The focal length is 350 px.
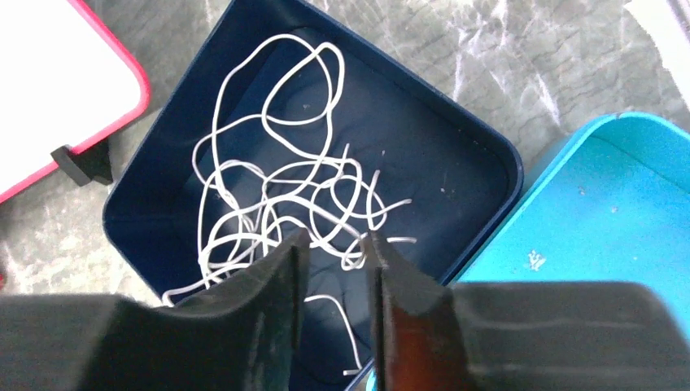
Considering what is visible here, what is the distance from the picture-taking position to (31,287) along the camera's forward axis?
318 mm

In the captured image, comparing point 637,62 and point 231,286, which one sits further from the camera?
point 637,62

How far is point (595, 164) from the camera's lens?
0.191 meters

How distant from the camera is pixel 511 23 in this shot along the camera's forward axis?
20.7 centimetres

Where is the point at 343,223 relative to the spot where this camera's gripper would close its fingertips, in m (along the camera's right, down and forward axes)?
(0.001, 0.000, 0.078)

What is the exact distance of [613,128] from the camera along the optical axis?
0.531ft

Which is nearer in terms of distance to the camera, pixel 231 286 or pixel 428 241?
pixel 231 286

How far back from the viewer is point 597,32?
19.4 centimetres

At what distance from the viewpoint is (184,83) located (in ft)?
0.665

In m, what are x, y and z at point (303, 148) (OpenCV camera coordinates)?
(-0.033, -0.030, 0.239)

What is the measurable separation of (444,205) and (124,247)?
0.199m

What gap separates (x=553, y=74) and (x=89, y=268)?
37.7 centimetres

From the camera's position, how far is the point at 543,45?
0.663ft

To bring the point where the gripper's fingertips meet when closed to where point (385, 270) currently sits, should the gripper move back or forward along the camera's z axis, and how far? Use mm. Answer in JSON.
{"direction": "back", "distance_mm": 52}

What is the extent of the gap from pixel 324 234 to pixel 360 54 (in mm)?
114

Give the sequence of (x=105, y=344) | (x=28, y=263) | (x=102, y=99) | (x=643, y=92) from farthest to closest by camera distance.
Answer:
(x=28, y=263) > (x=102, y=99) > (x=643, y=92) > (x=105, y=344)

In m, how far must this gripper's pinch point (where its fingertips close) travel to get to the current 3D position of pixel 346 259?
0.082

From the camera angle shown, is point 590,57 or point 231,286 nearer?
point 231,286

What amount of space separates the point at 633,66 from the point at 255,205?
0.778 feet

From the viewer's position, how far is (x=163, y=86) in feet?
0.920

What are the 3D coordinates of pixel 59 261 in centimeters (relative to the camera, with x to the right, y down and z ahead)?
(-25.8, 5.9, 30.8)

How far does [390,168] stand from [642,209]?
0.137 m

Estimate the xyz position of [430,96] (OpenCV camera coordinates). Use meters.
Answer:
(0.040, -0.049, 0.178)

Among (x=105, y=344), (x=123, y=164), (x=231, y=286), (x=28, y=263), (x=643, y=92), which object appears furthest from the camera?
(x=28, y=263)

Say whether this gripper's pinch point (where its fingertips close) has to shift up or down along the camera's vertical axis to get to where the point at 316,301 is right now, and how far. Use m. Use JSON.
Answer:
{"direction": "down", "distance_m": 0.053}

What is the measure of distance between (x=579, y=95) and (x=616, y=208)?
0.212 ft

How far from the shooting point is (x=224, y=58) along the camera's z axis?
0.211 m
